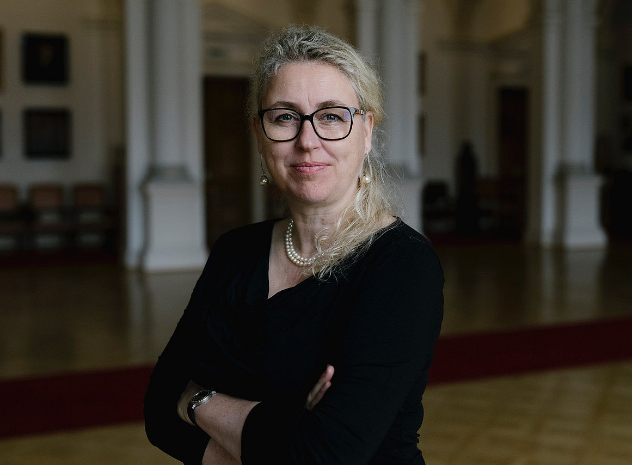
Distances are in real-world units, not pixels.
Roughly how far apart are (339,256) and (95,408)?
317 cm

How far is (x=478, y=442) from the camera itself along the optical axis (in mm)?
3752

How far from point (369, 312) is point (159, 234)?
863 centimetres

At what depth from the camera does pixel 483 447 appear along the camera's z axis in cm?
369

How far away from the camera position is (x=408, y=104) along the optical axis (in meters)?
11.4

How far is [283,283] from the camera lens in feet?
5.64

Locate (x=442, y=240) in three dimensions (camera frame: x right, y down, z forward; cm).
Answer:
(248, 15, 1376)

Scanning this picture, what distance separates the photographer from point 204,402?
1.66m

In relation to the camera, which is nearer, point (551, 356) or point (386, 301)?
point (386, 301)

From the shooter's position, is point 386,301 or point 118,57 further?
point 118,57

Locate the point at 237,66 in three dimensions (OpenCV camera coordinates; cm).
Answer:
(-156, -329, 1392)

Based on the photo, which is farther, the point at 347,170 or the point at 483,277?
the point at 483,277

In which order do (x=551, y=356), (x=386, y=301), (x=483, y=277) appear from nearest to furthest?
(x=386, y=301) → (x=551, y=356) → (x=483, y=277)

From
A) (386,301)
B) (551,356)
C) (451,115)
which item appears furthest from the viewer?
(451,115)

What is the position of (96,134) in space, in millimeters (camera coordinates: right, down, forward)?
(-4201, -1866, 13430)

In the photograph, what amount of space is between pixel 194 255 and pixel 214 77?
5.00m

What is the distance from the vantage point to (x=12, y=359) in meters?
5.16

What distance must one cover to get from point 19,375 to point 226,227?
363 inches

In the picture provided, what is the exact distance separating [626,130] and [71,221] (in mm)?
12678

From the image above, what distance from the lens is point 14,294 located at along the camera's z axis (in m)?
8.07

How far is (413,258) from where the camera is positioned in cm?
151

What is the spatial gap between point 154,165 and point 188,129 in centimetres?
73

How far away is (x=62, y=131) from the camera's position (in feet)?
43.1
